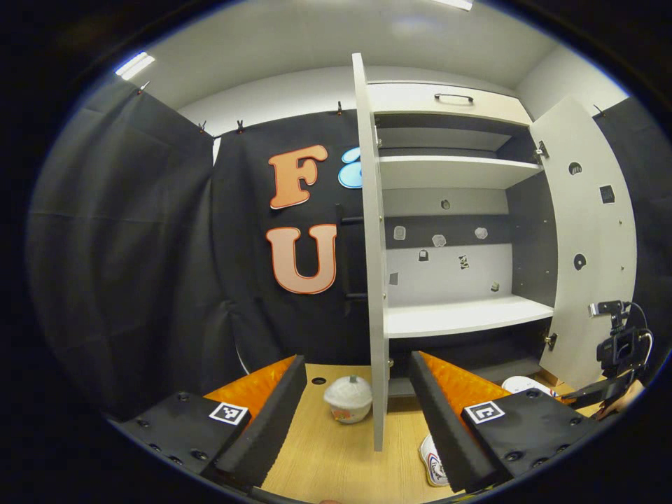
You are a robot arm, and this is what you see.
Seen from the camera, the pale shelf at <463, 316> lies at a depth of 490 millimetres.
The estimated depth of point <328, 235> from the camera is 841 millimetres.
Taking depth into account, point <328, 235> and the pale shelf at <463, 316> are 564 millimetres apart.
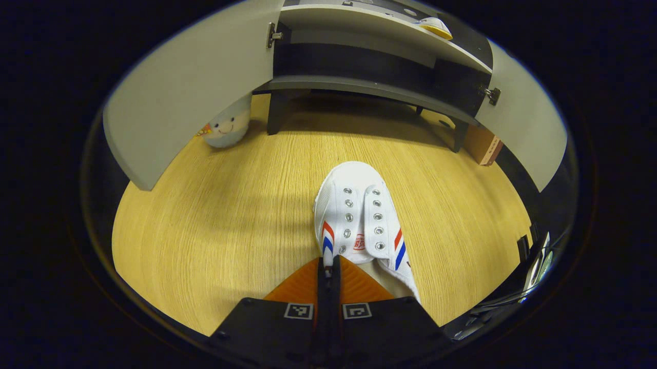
Seen from the camera, point <419, 215> lies at a depth of 221 millimetres.
The estimated depth of the round plush toy at <225, 126> from the camera is 235 millimetres.
Taking depth into account, the round plush toy at <225, 126> and point <389, 225> are 308 millimetres apart.
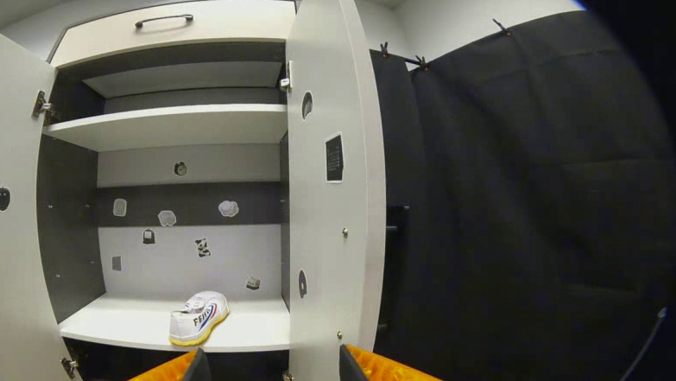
Seen from the camera, point <404, 146> lies at a depth of 1060 millimetres.
The estimated depth of point <349, 222> from the camera is 206 millimetres.
Taking depth into account, point <271, 223> and point <182, 276> are 287 millimetres apart.
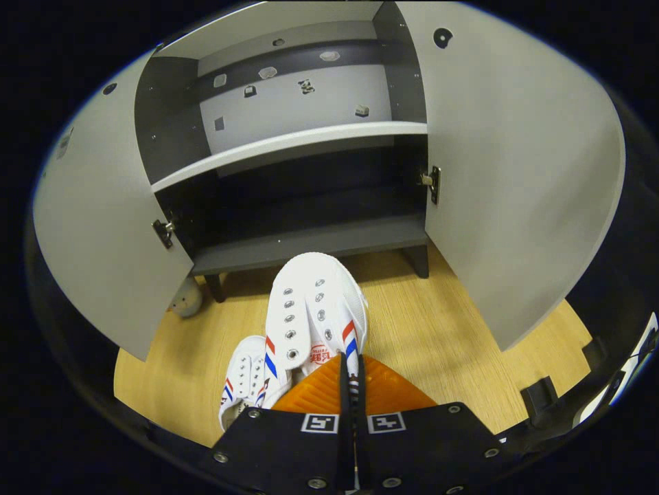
Seen from the camera, point <456, 255> lies at a depth of 266 millimetres.
The estimated depth of the cabinet leg at <215, 288> from the camera is 475 millimetres.
Taking depth into account, point <456, 255> and the cabinet leg at <215, 288> are 511 millimetres apart.
